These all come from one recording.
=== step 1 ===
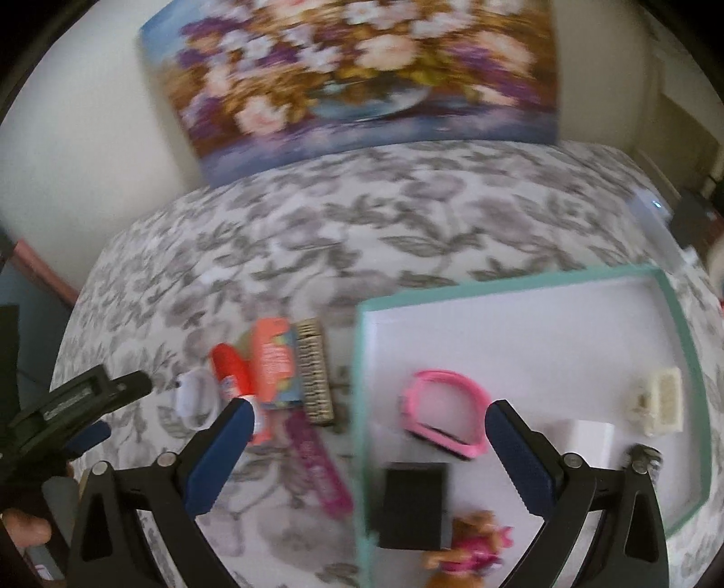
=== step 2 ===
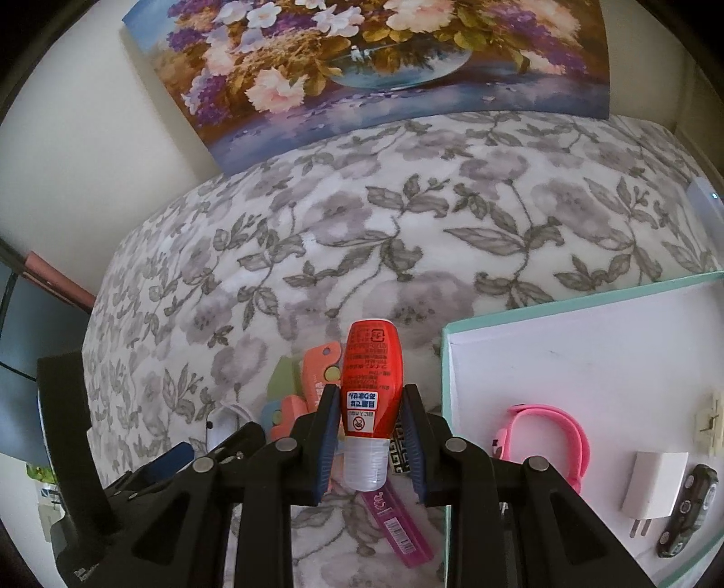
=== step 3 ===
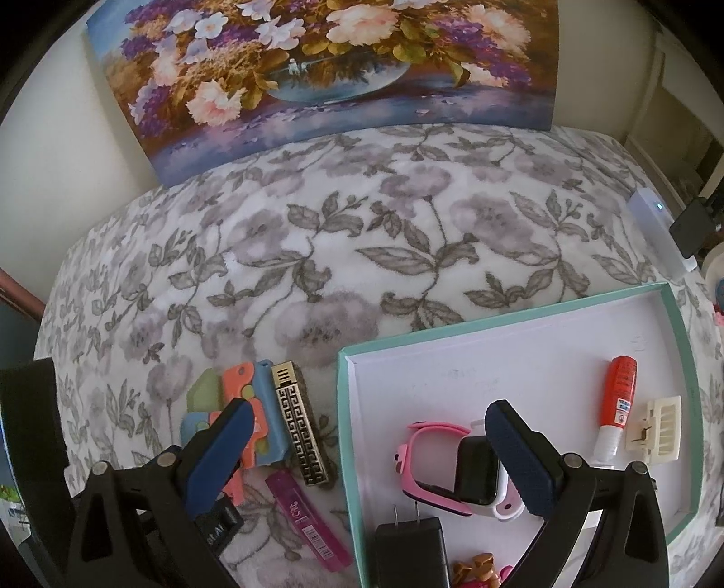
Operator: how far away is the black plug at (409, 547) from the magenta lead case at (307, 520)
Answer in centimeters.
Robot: 6.7
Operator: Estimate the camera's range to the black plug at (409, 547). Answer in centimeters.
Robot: 11.1
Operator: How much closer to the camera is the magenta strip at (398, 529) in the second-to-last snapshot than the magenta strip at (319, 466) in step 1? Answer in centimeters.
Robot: 3.9
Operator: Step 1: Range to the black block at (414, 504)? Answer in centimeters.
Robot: 12.8
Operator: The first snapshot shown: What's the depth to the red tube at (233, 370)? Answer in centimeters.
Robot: 18.3
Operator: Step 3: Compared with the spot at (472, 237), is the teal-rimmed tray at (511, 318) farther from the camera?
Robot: no
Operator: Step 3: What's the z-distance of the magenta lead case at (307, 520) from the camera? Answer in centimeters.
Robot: 14.0
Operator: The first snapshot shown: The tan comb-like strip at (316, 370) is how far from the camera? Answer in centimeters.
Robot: 19.2
